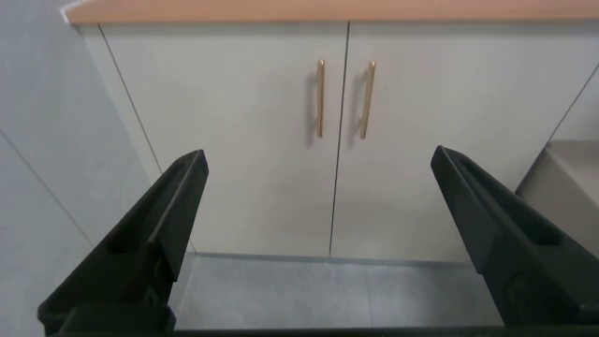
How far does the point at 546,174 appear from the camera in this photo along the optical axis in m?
0.569

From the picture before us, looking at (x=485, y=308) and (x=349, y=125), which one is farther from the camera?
(x=485, y=308)

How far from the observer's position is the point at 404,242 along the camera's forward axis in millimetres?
815

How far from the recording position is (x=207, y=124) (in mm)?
585

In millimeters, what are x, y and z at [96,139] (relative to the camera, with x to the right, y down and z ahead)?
(-356, -64, 527)

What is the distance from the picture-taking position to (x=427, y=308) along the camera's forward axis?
2.854 ft

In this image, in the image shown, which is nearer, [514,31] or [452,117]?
[514,31]

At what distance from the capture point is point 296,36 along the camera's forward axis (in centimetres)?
46.2

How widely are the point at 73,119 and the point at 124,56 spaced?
13.2cm

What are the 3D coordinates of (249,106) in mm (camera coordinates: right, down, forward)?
(-88, -127, 551)

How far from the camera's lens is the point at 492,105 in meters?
0.518

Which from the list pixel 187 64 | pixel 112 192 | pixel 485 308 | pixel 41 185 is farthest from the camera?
pixel 485 308

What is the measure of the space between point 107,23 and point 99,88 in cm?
11.7

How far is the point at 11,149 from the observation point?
0.387 m

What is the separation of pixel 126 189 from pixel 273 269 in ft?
1.736

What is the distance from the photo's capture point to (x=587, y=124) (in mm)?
545

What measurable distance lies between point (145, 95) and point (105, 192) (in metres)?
0.196

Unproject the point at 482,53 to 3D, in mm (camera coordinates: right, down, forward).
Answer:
(289, -191, 462)

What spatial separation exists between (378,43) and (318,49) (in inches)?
3.67

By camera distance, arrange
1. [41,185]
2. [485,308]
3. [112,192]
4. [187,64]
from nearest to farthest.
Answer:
[41,185]
[187,64]
[112,192]
[485,308]

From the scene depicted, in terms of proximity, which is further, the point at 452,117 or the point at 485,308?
the point at 485,308

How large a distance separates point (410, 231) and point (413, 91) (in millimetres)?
405

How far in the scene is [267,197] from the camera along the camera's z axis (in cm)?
71.7
